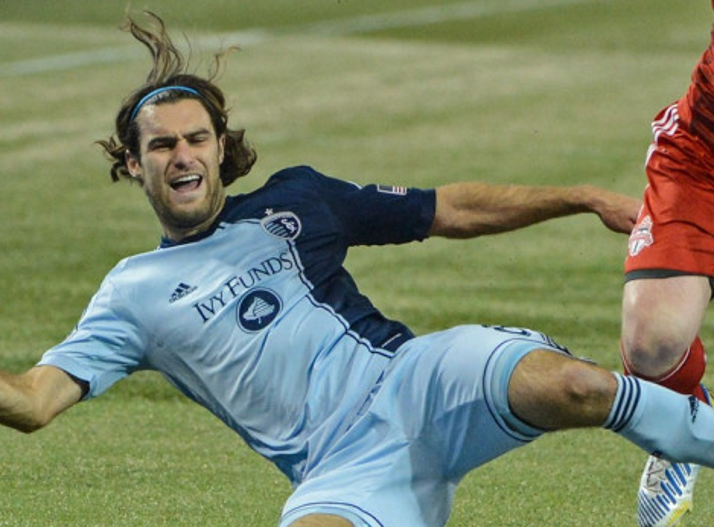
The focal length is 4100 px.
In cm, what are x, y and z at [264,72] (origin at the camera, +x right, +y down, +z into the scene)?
(-75, -154, 3314)

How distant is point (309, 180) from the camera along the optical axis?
36.5 ft

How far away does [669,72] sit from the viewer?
34071 mm

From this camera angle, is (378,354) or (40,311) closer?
(378,354)

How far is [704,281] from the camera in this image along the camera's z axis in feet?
35.1

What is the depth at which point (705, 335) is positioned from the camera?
16849 mm

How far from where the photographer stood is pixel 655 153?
11382 mm

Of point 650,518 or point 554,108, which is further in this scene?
point 554,108

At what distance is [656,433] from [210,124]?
1.87 metres

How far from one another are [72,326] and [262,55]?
19243mm

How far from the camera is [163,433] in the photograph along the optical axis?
13.4 m

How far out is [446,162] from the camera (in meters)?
24.8

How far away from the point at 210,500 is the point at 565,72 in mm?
22630

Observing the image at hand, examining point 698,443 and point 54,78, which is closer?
point 698,443

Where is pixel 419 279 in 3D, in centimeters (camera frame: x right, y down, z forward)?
(28, 7, 1861)

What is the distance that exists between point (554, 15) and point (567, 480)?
102ft

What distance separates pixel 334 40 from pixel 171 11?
3539mm

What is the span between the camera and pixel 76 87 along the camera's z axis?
101 ft

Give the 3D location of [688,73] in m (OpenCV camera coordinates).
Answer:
(2.71, -1.55, 33.38)

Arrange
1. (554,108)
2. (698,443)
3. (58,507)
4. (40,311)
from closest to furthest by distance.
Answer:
1. (698,443)
2. (58,507)
3. (40,311)
4. (554,108)

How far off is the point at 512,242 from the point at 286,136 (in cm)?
632

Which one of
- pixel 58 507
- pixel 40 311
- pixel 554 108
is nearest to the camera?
pixel 58 507

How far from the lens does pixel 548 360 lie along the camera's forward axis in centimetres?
965
